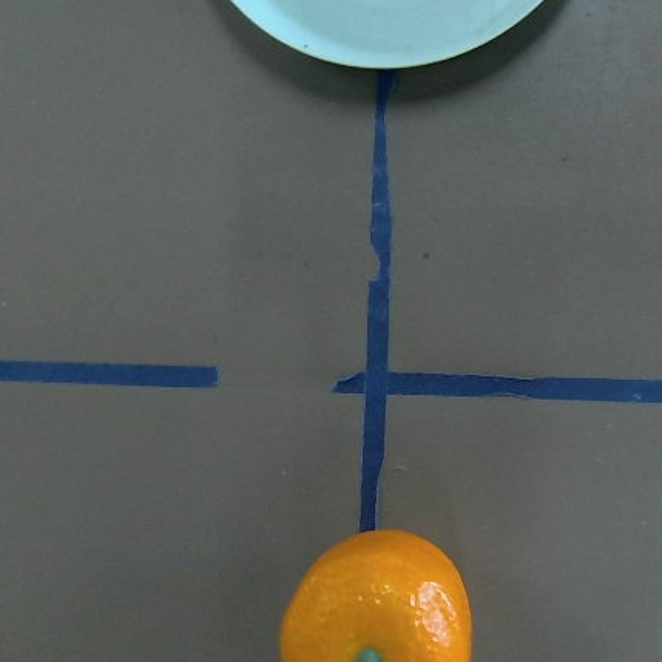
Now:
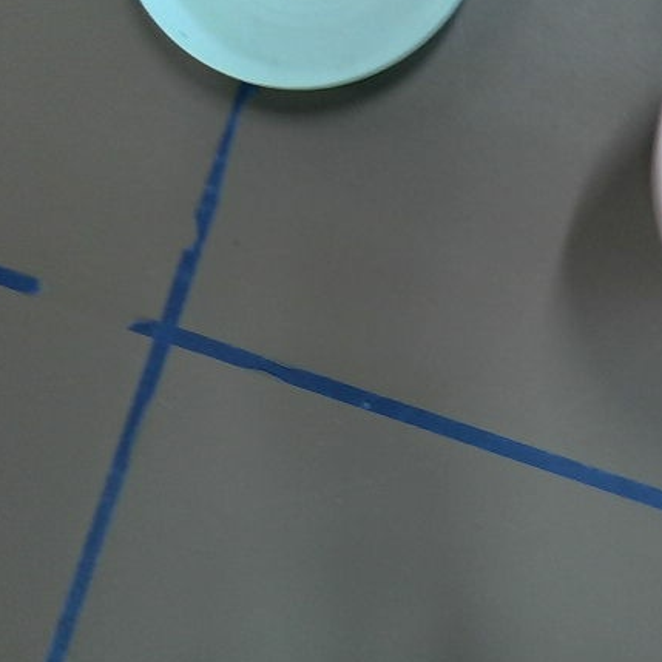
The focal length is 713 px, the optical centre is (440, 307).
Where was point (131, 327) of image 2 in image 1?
[336, 389]
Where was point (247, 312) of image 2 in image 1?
[463, 330]
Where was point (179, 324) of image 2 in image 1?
[390, 369]
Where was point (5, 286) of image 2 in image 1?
[180, 387]
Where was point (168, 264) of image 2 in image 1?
[357, 304]
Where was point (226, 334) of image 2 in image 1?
[445, 363]
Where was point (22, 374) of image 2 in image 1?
[224, 483]
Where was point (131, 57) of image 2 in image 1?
[254, 94]
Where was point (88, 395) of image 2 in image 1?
[307, 485]
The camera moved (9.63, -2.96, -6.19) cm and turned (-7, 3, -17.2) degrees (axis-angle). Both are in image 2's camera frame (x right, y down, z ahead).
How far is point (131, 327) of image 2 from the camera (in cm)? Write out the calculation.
In image 1: (336, 389)
Lens distortion: small
Corrected for the turn = (336, 389) rotated by (7, -3, 17.2) degrees = (292, 263)
Parallax in x = 292 − 131 = 161 px
Pixels from centre = 292 − 440 = -148 px
Depth = (focal length × move right − pixels from centre × move ahead) / parallax = (713 × 9.63 − (-148) × (-6.19)) / 161 = (6866.19 − 916.12) / 161 = 5950.07 / 161 = 37.0 cm
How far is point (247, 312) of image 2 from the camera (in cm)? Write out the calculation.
In image 1: (463, 330)
Lens distortion: small
Corrected for the turn = (463, 330) rotated by (7, -3, 17.2) degrees = (431, 244)
Parallax in x = 431 − 247 = 184 px
Pixels from centre = 431 − 440 = -9 px
Depth = (focal length × move right − pixels from centre × move ahead) / parallax = (713 × 9.63 − (-9) × (-6.19)) / 184 = (6866.19 − 55.71) / 184 = 6810.48 / 184 = 37.0 cm
